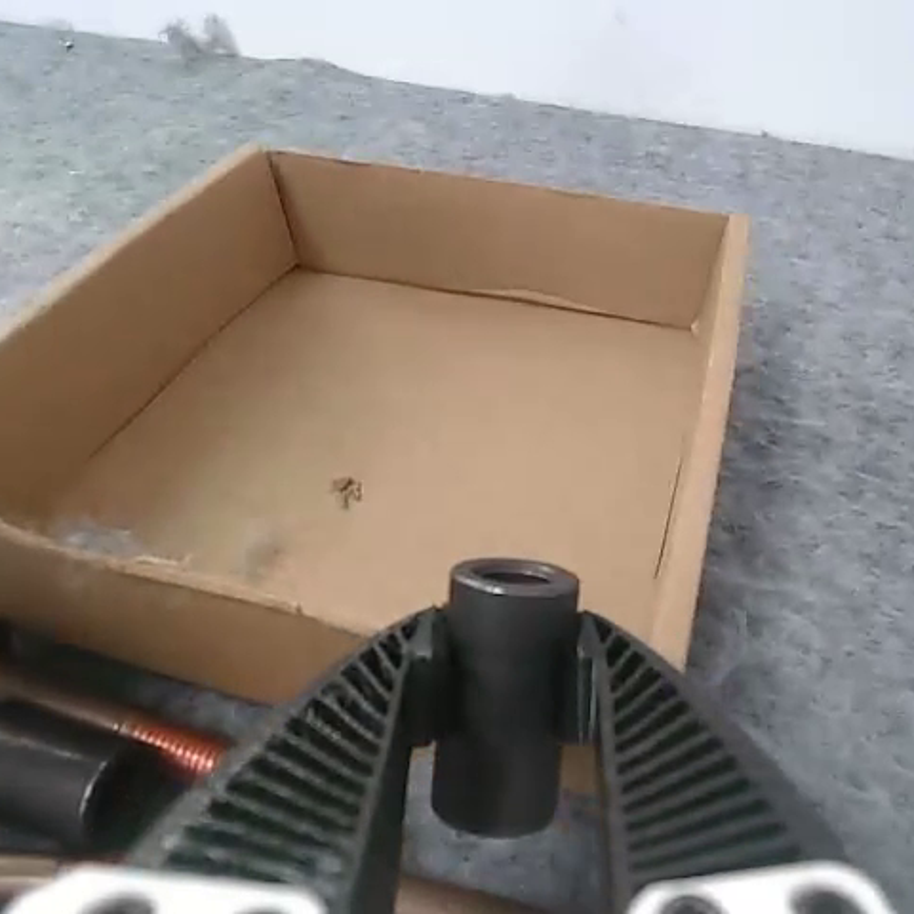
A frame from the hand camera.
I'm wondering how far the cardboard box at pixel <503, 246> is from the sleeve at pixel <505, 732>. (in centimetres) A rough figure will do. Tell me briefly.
Best guess: 18 cm.
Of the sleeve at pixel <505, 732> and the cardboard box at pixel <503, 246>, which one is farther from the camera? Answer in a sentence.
That would be the cardboard box.
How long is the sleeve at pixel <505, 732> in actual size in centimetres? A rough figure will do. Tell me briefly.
around 4 cm
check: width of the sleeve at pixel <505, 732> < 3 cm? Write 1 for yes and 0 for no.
1
